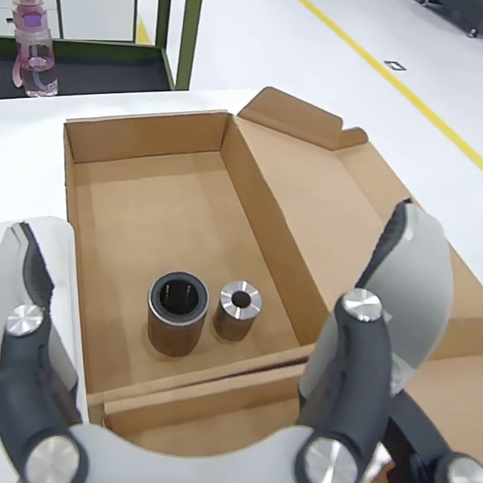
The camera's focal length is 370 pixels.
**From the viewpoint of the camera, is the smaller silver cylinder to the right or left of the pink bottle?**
right

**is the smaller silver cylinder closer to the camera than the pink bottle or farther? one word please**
closer

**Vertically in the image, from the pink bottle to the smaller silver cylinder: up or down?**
down

